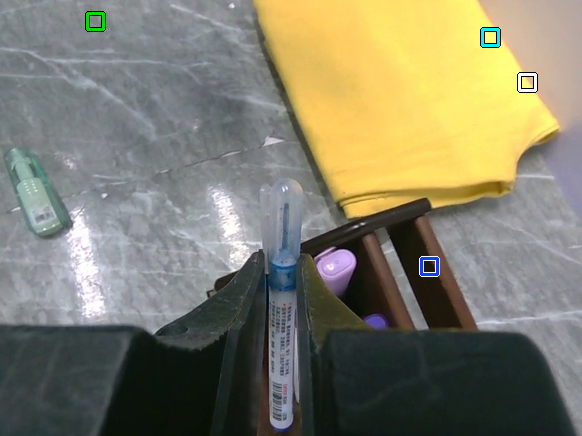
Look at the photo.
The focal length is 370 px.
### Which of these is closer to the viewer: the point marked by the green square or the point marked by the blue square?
Going with the point marked by the blue square.

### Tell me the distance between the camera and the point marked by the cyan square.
Somewhere near 41.1 cm.

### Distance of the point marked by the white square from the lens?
Estimated at 39.5 cm.

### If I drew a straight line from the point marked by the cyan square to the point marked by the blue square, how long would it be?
About 34.1 cm, straight-line.

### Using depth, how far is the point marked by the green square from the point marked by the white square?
That's roughly 46.7 cm.

